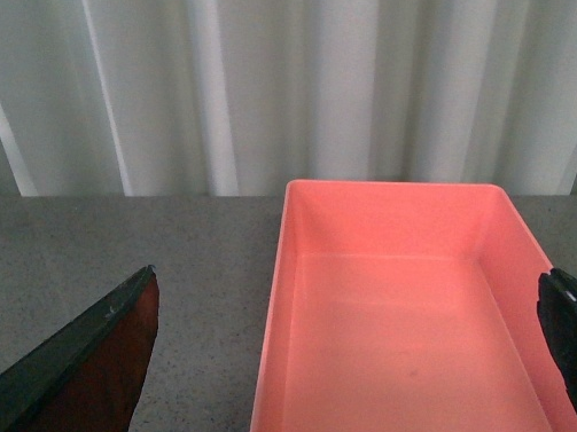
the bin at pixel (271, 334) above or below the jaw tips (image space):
below
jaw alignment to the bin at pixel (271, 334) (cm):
left: 3.2 and down: 19.6
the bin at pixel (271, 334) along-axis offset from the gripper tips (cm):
15.6
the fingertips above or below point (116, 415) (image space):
above
